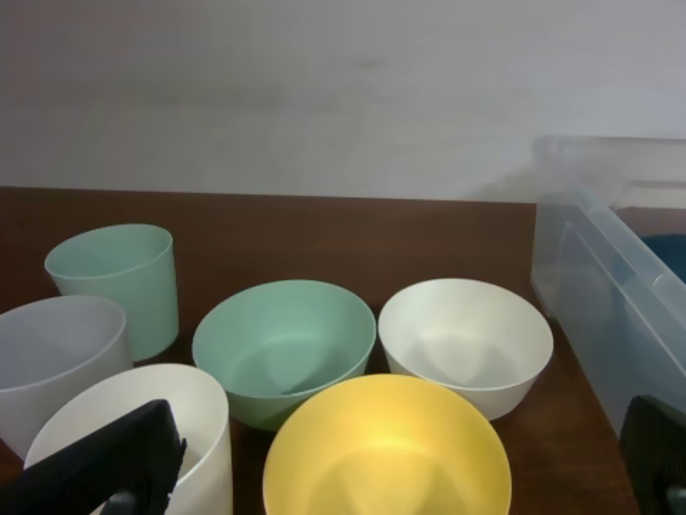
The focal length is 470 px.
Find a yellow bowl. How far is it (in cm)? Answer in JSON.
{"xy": [386, 449], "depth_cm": 28.3}
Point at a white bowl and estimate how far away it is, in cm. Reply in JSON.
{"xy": [466, 336], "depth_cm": 37.8}
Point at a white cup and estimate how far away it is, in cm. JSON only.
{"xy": [47, 349], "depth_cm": 27.5}
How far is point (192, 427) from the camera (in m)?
0.22
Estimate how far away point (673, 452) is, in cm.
7.9
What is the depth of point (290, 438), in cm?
24.4
